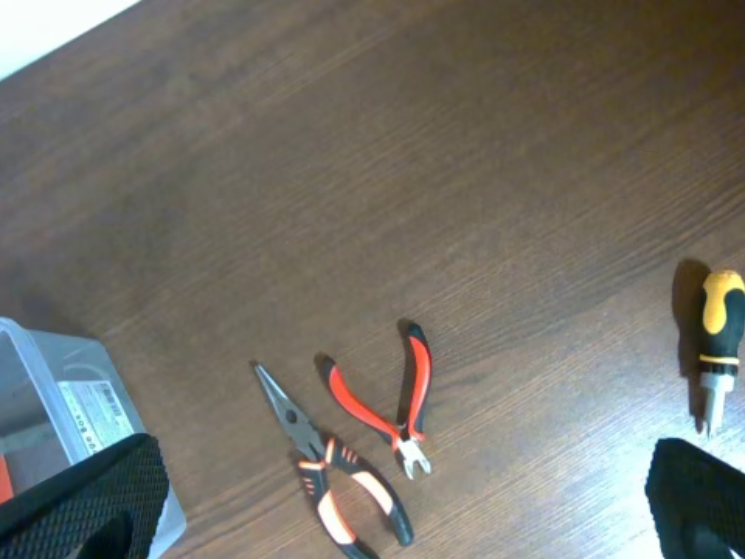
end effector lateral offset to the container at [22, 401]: 29.5cm to the left.
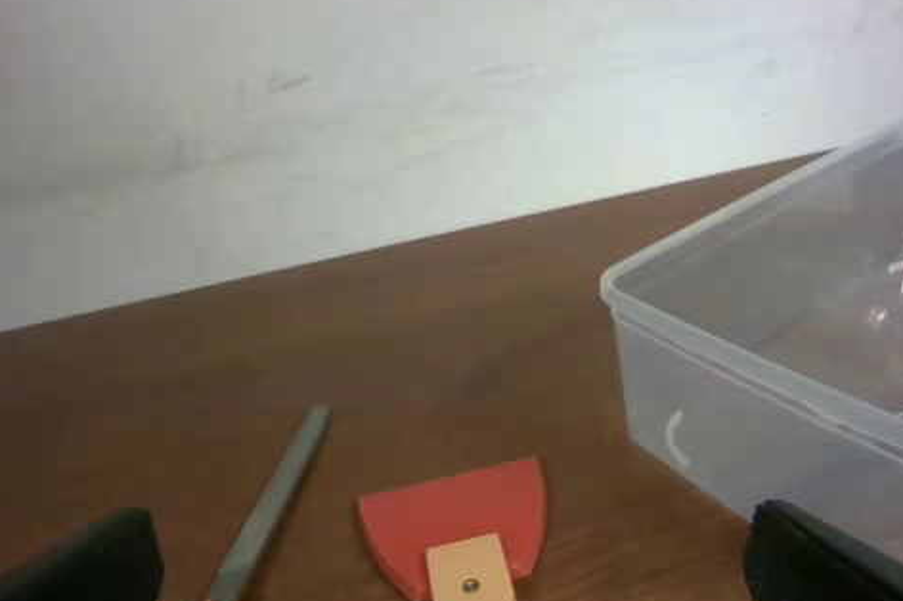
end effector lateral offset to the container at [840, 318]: 24.7cm to the right.
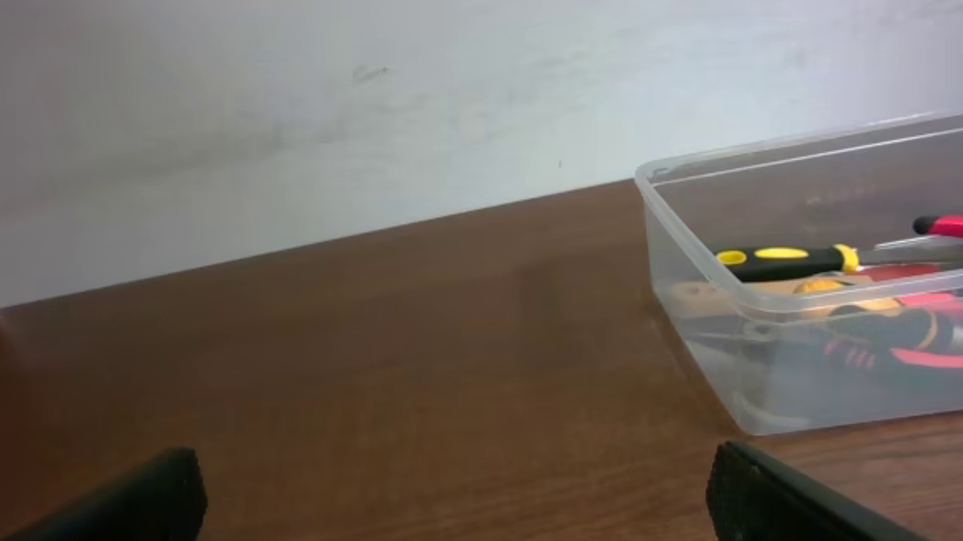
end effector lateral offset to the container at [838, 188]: 27.6cm to the right.
